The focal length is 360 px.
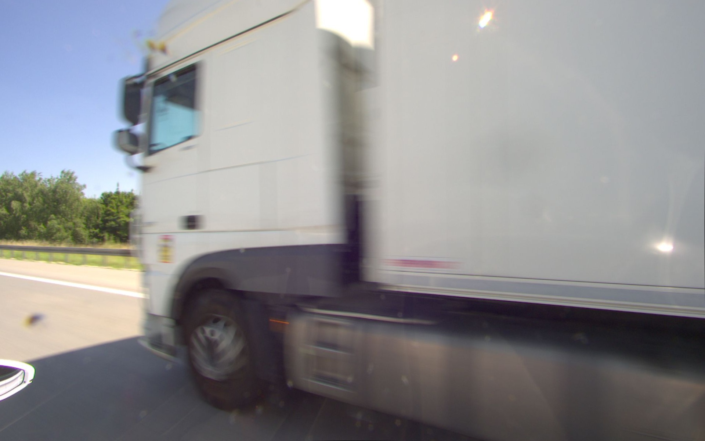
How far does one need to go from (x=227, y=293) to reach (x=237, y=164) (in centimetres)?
99

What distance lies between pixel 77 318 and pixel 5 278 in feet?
27.2

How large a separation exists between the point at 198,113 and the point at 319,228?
1361 millimetres

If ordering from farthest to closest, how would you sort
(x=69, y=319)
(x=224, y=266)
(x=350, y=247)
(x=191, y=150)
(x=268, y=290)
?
(x=69, y=319), (x=191, y=150), (x=224, y=266), (x=268, y=290), (x=350, y=247)

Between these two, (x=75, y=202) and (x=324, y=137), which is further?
(x=75, y=202)

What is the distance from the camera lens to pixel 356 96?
2303 millimetres

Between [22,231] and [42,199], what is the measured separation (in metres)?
7.14

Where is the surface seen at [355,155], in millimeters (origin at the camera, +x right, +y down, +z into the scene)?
(14, -435, 2284)

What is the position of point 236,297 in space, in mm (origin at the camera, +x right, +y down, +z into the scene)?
(-915, 528, 2826)

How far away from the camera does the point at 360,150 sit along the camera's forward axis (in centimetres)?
226

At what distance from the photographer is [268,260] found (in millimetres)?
2651

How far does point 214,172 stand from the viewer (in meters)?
3.02

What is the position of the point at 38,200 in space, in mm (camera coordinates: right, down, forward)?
(-51100, -4158, 58529)

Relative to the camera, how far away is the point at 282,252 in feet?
8.46

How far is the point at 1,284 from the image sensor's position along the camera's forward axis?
10313 millimetres

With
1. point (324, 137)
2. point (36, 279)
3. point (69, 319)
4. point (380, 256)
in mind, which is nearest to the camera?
point (380, 256)

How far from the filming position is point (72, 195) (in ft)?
184

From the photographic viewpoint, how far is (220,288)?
294cm

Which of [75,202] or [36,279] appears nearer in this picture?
[36,279]

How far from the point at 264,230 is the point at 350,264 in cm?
79

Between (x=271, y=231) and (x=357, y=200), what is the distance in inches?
29.6

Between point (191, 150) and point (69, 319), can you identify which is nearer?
point (191, 150)

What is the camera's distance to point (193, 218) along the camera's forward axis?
10.1 ft
